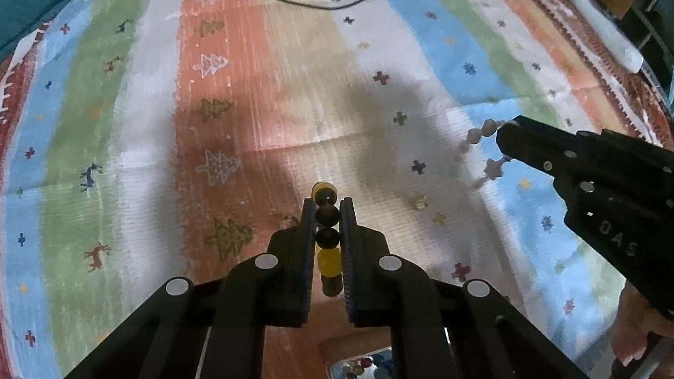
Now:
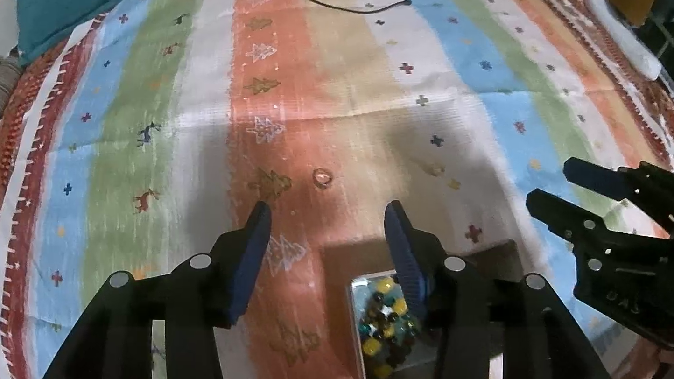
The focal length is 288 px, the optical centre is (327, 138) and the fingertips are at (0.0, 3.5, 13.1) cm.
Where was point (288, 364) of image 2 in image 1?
out of view
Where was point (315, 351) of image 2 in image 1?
out of view
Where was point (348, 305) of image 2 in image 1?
[327, 374]
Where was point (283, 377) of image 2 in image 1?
out of view
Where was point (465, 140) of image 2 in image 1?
[450, 164]
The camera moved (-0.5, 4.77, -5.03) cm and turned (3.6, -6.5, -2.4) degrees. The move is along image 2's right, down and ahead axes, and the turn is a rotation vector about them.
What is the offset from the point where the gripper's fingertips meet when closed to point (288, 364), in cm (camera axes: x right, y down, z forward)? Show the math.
In image 1: out of view, so can't triangulate
Estimated depth ≈ 17.4 cm
Right of the camera ≈ -3.1 cm
Down from the camera ≈ 17.9 cm
Offset = (right, down, depth) − fingertips = (-3.1, 17.9, 17.4) − (0.0, 3.5, 13.1) = (-3.1, 14.4, 4.3) cm
Between the fingers? no
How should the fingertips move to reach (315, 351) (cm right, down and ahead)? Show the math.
In image 1: out of view, so can't triangulate
Estimated depth ≈ 18.5 cm
Right of the camera ≈ -1.0 cm
Down from the camera ≈ 17.2 cm
Offset = (right, down, depth) − fingertips = (-1.0, 17.2, 18.5) − (0.0, 3.5, 13.1) = (-1.0, 13.7, 5.4) cm
Between the fingers? no
